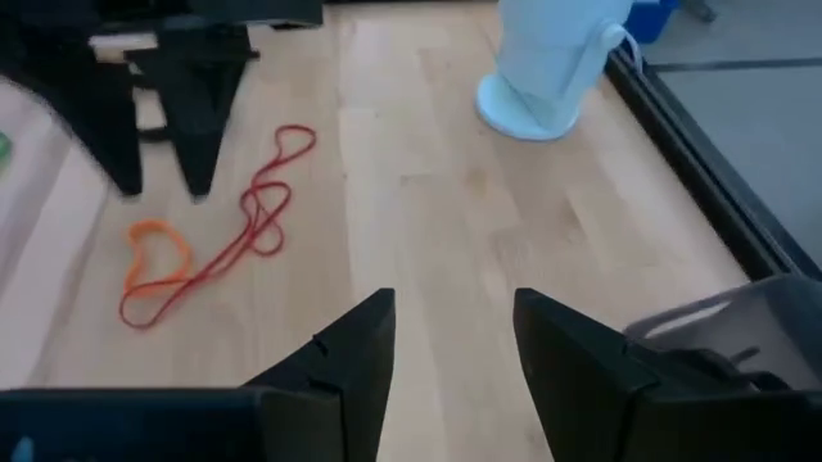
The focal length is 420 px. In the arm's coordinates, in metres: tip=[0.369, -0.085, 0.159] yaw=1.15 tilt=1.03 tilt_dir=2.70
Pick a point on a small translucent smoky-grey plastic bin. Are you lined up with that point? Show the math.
Small translucent smoky-grey plastic bin: pixel (754, 325)
Where the gripper would land, going straight down: (420, 442)
Offset right in the picture ≈ 0.201 m
Offset up in the picture ≈ 0.057 m
Picture right, in the arm's axes = (cos(yaw), sin(yaw)) = (cos(1.15), sin(1.15)) = (0.408, 0.913)
Picture up, in the arm's axes = (-sin(yaw), cos(yaw)) = (-0.913, 0.408)
Move = offset right · picture right + offset up · picture up = 0.201 · (0.408, 0.913) + 0.057 · (-0.913, 0.408) = (0.030, 0.207) m
Target = tip + move = (0.369, -0.085) + (0.030, 0.207) = (0.399, 0.122) m
Length of the move = √(0.030² + 0.207²) = 0.209 m
Lined up (within 0.02 m)? 0.209 ≥ 0.02, so no
